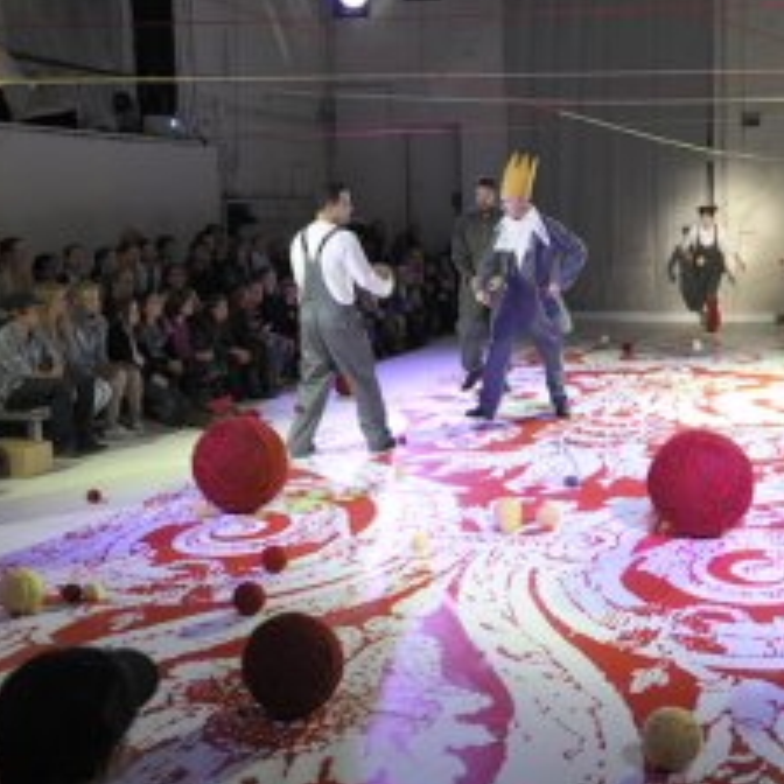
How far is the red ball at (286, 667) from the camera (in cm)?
360.0
